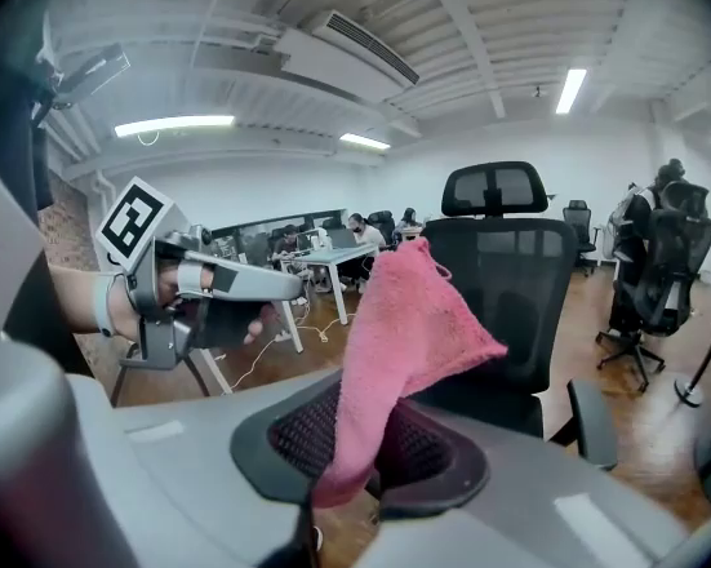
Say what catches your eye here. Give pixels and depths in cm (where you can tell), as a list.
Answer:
- pink cloth [403, 327]
- chair [509, 301]: 45.8 cm

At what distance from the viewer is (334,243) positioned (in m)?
2.22

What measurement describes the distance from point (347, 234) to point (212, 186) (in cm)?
278.6

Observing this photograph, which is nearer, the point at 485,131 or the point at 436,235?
the point at 436,235

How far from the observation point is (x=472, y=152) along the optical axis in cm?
272.4

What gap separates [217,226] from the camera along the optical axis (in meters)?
3.00

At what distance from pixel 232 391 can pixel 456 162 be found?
14.986 feet

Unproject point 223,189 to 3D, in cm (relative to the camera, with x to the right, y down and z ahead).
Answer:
(-238.9, -168.7, 293.3)

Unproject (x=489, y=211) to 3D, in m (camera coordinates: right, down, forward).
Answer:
(0.425, -0.232, 0.516)

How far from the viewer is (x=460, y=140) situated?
280.8cm

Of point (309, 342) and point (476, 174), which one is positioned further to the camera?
point (309, 342)

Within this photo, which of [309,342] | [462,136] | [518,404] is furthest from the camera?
[462,136]

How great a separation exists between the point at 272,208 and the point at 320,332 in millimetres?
2768

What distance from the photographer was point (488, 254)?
0.50 m

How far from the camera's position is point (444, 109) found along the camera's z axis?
2.64m

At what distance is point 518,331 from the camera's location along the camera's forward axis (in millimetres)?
439

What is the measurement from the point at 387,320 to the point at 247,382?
5.943 feet

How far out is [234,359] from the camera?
1758 mm
